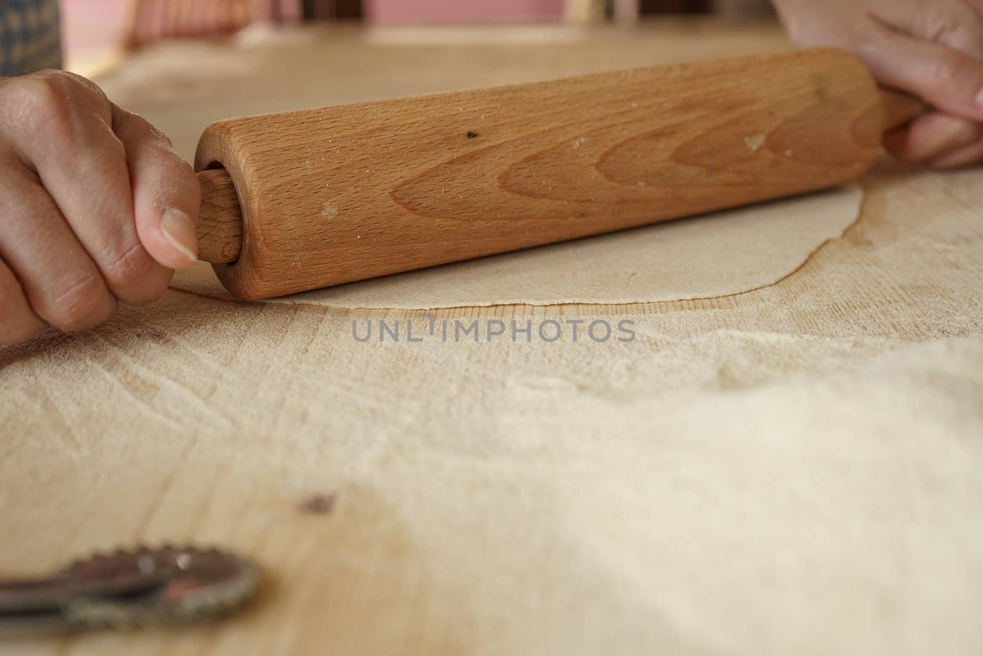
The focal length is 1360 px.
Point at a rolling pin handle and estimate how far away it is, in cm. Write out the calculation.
Position in the image: (219, 218)
Edges: (216, 168), (221, 264)
Size in the image = sqrt((221 - 216)^2 + (264 - 168)^2) = 96 px
Physical size ≈ 3.0 cm
Distance from the camera = focal length * physical size / size in the image = 1360 * 3.0 / 96 = 42.5 cm
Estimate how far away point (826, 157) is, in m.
0.544
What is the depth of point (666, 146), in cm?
49.7
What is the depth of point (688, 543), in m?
0.315
